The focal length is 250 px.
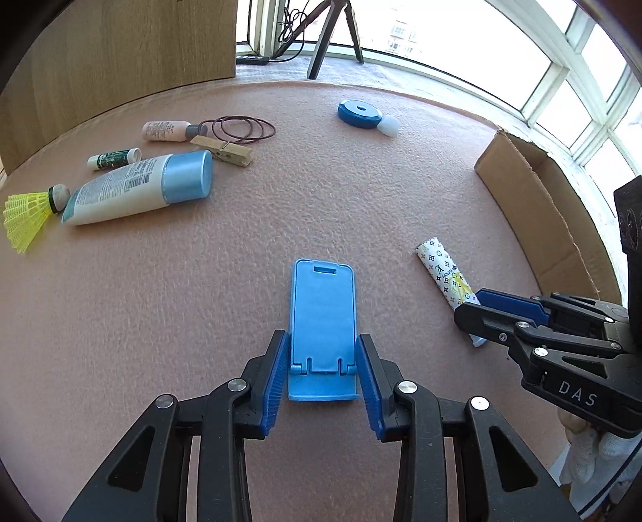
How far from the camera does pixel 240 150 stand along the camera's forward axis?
0.167 meters

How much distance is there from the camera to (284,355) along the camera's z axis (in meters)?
0.109

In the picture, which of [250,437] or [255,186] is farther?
[255,186]

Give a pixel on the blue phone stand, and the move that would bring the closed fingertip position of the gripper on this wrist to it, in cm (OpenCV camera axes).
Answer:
(323,321), offset (0.1, -1.0, -0.3)

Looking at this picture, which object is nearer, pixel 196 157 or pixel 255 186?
pixel 196 157

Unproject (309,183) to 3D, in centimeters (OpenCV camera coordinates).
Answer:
(-0.9, -6.8, 17.7)

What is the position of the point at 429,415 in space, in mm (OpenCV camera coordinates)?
(33, 44, 63)

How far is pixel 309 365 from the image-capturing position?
11.8cm

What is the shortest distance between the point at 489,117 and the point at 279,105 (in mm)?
504

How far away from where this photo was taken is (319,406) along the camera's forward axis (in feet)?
0.376

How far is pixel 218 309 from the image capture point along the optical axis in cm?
12.7

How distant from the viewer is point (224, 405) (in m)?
0.066

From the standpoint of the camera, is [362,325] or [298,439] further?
[362,325]

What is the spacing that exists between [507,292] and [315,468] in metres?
0.195

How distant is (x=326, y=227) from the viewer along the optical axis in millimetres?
162

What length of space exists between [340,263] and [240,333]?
0.072m

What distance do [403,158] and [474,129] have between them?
0.239m

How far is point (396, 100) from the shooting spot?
284 millimetres
